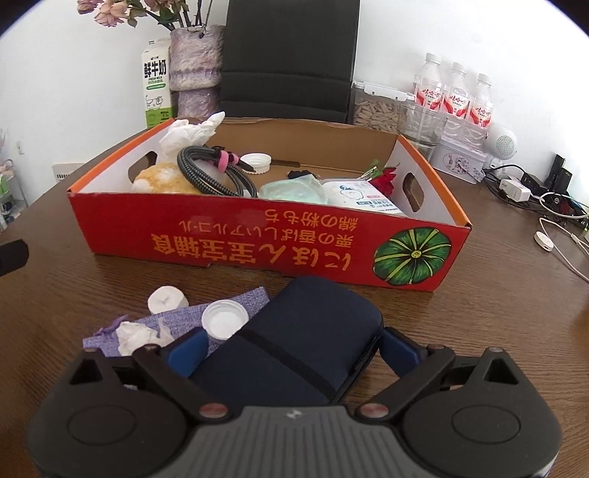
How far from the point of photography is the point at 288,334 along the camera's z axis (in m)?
0.13

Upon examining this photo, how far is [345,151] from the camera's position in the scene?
353 millimetres

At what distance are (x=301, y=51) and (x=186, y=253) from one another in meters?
0.42

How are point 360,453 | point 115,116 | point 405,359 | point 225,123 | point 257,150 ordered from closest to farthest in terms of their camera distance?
1. point 360,453
2. point 405,359
3. point 225,123
4. point 257,150
5. point 115,116

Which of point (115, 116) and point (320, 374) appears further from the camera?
point (115, 116)

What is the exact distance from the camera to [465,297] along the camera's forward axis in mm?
213

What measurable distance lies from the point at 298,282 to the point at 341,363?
0.204 feet

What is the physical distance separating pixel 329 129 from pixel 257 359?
0.32 m

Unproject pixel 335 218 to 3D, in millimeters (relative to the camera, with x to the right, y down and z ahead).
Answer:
(25, -29, 169)

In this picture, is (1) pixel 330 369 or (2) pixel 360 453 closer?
(2) pixel 360 453

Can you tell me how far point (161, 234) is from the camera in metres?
0.19

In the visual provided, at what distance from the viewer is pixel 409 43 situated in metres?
0.39

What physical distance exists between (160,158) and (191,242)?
0.592ft

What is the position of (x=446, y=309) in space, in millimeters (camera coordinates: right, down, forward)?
(126, 37, 201)

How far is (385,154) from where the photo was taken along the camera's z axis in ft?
1.14

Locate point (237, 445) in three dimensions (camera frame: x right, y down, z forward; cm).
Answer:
(-1.1, 3.5, 4.4)

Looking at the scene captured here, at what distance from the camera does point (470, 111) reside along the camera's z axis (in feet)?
1.36

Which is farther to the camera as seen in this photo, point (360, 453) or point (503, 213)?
point (503, 213)

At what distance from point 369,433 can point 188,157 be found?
0.23 m

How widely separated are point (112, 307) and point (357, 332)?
180 mm

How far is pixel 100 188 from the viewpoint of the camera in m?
0.20

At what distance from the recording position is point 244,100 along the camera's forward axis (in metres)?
0.46

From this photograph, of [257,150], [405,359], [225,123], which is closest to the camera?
[405,359]
